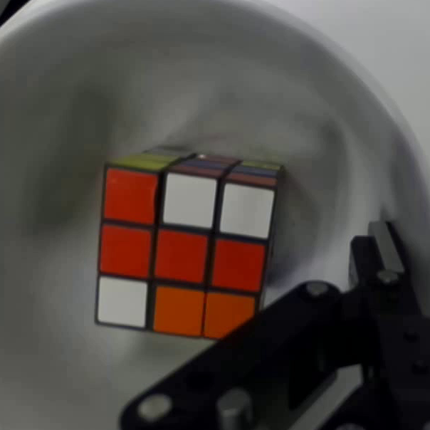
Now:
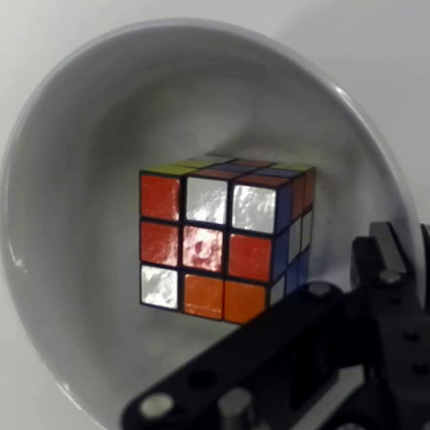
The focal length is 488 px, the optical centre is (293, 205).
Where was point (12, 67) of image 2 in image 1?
hidden
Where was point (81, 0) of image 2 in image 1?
hidden
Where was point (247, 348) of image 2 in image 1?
on the gripper
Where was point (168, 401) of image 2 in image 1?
on the gripper
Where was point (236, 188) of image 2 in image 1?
moved
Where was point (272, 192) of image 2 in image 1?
moved
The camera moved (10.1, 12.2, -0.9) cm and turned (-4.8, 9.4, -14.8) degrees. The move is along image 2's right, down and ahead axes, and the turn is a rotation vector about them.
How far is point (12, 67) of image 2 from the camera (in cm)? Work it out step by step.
Same point in image 1: hidden, so can't triangulate
Depth by eye: about 24.4 cm
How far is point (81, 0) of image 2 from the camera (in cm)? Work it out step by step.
Same point in image 1: hidden, so can't triangulate
Depth by eye: about 23.8 cm
